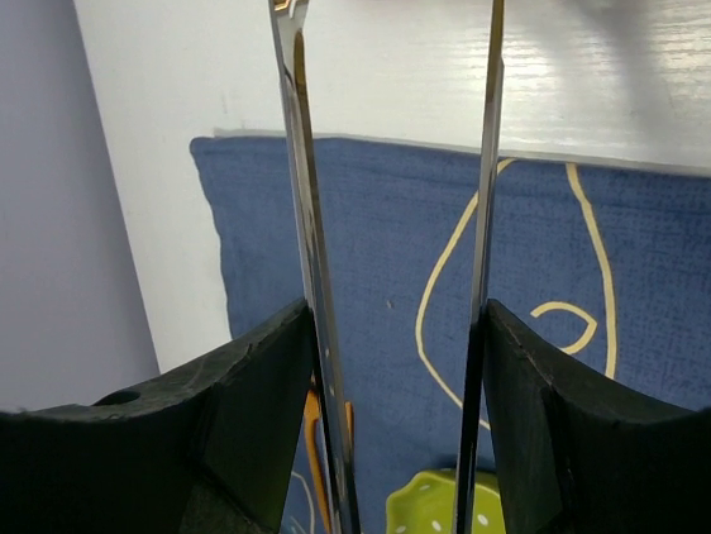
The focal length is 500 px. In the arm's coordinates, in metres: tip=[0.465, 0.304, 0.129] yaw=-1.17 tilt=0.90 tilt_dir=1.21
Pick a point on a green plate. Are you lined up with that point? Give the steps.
Green plate: at (418, 509)
Going straight down, the gripper lands at: (559, 237)
Error right in the picture: about -0.086 m
Error up in the picture: about -0.211 m
Picture right, in the arm's axes = (cos(yaw), sin(yaw)) = (cos(-1.17), sin(-1.17)) = (0.390, -0.921)
Picture up, in the arm's axes = (-sin(yaw), cos(yaw)) = (0.921, 0.390)
Move = error right * picture right + error up * picture up = -0.086 * (0.390, -0.921) + (-0.211) * (0.921, 0.390) = (-0.228, -0.003) m
New position = tip + move = (0.465, 0.304) + (-0.228, -0.003) = (0.237, 0.301) m
Length of the move = sqrt((-0.228)^2 + (-0.003)^2) = 0.228 m
Lined up (within 0.02 m)? 0.228 >= 0.02, so no
